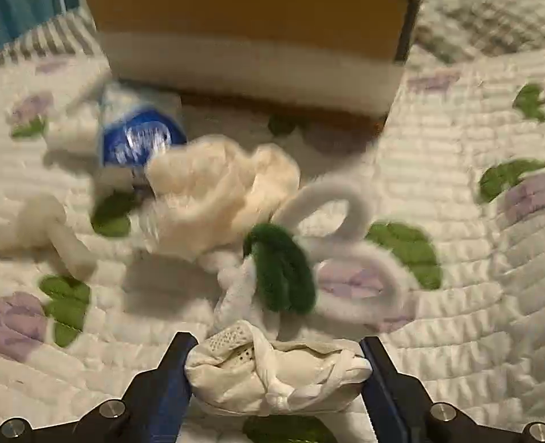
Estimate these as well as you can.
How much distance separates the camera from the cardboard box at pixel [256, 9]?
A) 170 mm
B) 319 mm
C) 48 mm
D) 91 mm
A)
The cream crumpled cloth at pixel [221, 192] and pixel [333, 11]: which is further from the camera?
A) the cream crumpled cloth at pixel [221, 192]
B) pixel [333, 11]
B)
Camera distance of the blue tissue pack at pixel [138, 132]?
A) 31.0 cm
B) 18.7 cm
B)
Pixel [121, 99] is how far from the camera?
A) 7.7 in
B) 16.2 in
A)
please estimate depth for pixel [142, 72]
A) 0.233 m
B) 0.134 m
A)
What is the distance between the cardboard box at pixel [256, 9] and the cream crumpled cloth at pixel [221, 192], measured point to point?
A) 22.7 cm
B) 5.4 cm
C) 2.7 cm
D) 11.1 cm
D)
